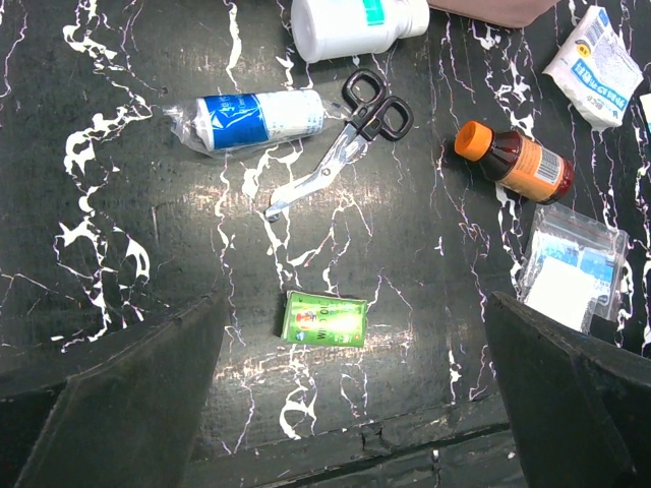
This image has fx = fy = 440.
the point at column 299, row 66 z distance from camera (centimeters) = 33.2
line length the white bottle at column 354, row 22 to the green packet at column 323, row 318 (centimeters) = 20.4
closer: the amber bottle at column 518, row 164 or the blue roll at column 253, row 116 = blue roll
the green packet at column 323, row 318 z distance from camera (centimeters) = 30.4
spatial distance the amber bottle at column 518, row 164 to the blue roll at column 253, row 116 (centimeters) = 20.6
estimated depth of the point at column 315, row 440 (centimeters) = 32.1
